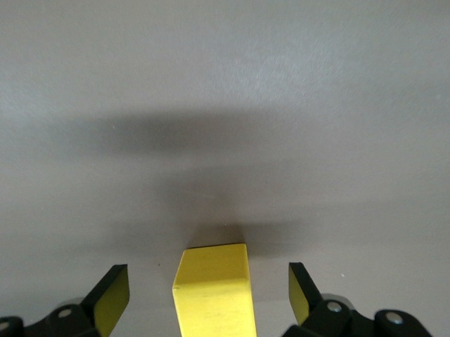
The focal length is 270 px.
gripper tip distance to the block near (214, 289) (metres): 0.021
